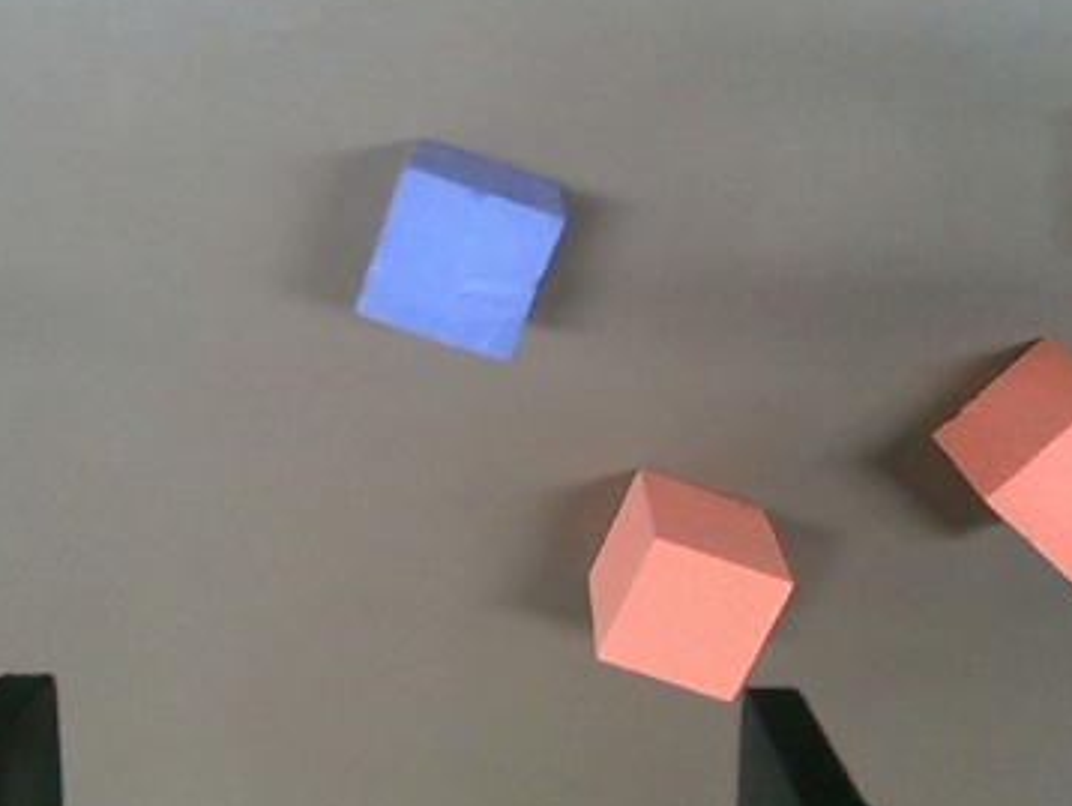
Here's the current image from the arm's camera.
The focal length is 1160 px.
To grasp the orange cube at [693, 579], what opening width is needed?
(a) 0.029 m (b) 0.047 m (c) 0.078 m
Answer:
(c)
Compute the norm of the vector from the blue block at [474, 226] to the orange cube at [693, 579].
(a) 0.040 m (b) 0.081 m (c) 0.164 m (d) 0.020 m
Answer:
(c)
camera to the orange cube at [693, 579] distance pls
(a) 1.472 m (b) 0.451 m (c) 0.669 m (d) 0.992 m
Answer:
(b)
